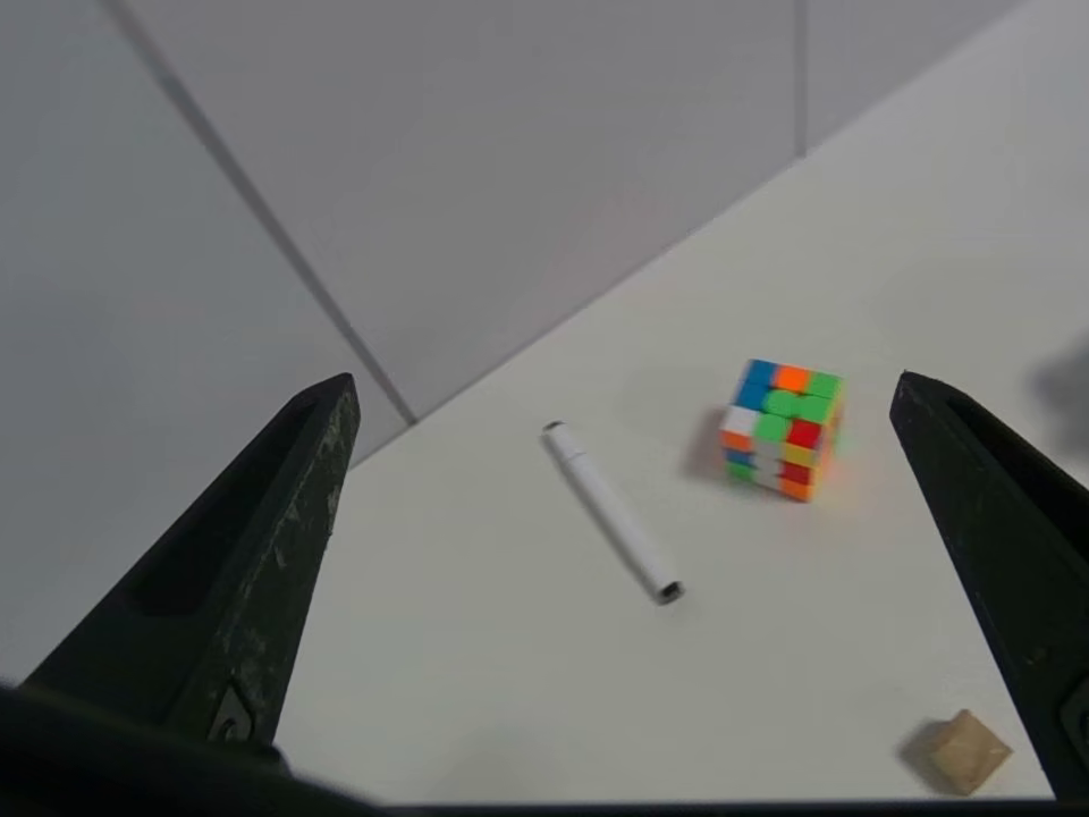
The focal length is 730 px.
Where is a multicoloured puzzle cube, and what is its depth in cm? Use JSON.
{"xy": [781, 429], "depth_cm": 41.2}
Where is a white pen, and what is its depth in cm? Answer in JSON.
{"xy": [611, 513], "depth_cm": 47.0}
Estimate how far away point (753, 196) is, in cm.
62.4
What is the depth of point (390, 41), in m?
0.41
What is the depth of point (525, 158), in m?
0.49
